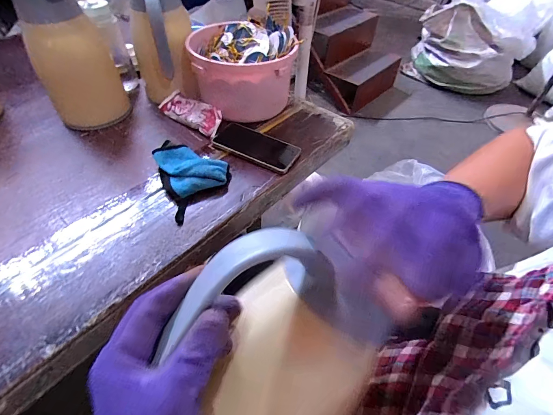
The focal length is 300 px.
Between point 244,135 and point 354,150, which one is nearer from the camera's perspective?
point 244,135

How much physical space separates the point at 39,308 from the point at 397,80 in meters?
2.59

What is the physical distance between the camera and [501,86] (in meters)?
2.22

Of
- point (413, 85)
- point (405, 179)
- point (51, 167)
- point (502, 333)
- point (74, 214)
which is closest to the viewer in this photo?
point (502, 333)

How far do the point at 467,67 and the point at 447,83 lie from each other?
20.2 centimetres

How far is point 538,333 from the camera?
0.20 metres

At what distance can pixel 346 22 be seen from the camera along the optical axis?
2016 millimetres

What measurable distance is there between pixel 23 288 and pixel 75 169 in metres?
0.24

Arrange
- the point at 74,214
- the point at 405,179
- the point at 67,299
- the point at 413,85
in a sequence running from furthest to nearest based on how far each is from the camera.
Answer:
the point at 413,85, the point at 405,179, the point at 74,214, the point at 67,299

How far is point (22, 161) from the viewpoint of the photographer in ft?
1.81

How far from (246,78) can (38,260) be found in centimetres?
44.1

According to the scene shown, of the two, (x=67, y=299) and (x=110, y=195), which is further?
(x=110, y=195)

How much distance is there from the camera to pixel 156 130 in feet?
2.04

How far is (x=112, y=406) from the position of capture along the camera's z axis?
180mm

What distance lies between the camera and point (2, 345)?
1.124 feet

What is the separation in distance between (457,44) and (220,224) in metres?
2.33

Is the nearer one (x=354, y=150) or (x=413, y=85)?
(x=354, y=150)

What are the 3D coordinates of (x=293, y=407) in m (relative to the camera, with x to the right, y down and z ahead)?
(0.012, 0.145, 0.217)

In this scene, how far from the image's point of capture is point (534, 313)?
0.20 m

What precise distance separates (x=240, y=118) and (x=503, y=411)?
0.61 meters

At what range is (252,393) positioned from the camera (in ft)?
0.71

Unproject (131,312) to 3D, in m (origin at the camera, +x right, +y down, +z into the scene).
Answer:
(-0.096, 0.070, 0.199)

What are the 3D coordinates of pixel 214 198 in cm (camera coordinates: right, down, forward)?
(-10.4, -1.5, 50.2)
